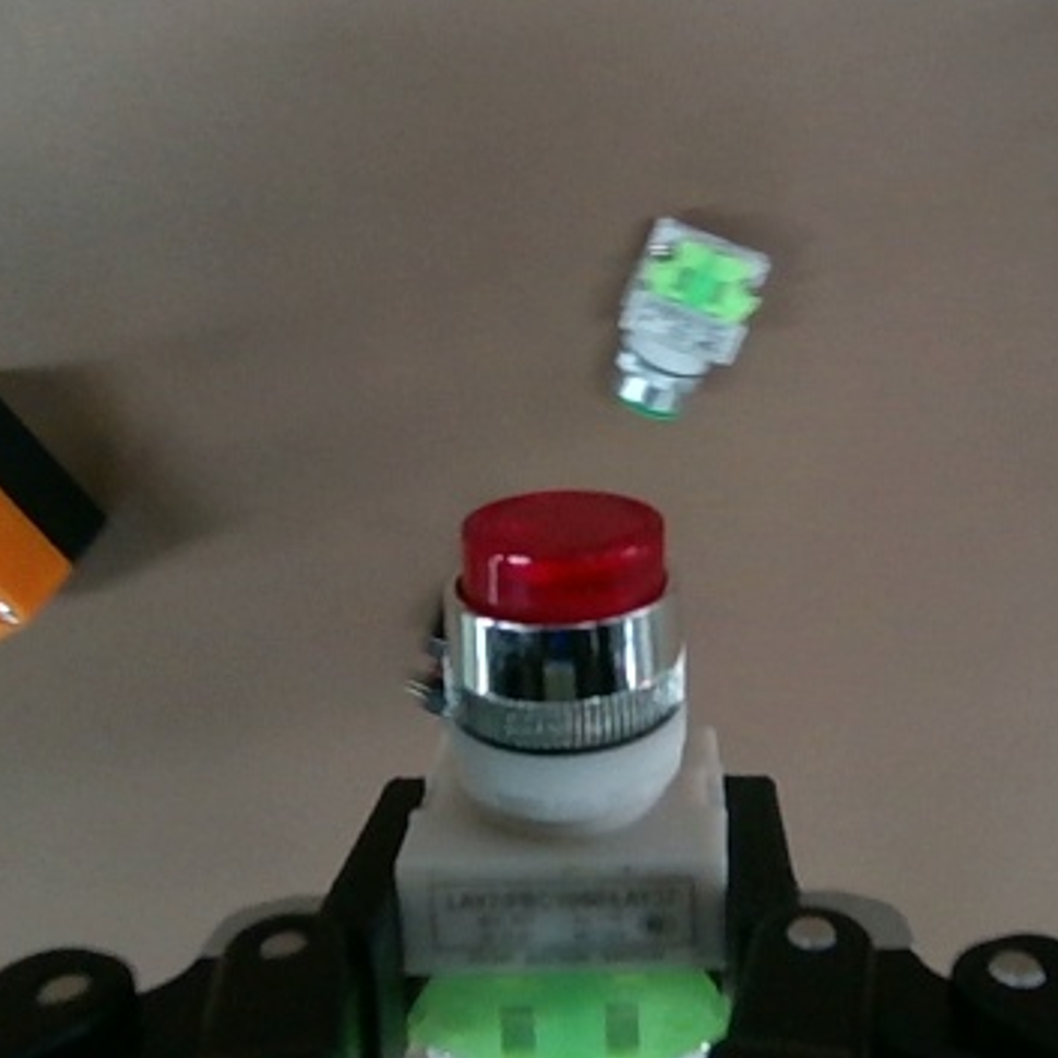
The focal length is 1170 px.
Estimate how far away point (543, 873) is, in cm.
13.1
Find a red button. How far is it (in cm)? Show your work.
Pixel: (555, 555)
Edge pixels: (466, 557), (663, 557)
Apparent size = 663 - 466 = 197 px
Real size: about 2.3 cm
Depth = focal length * real size / apparent size = 1170 * 2.3 / 197 = 13.7 cm
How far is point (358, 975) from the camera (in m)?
0.121
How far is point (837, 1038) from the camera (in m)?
0.096
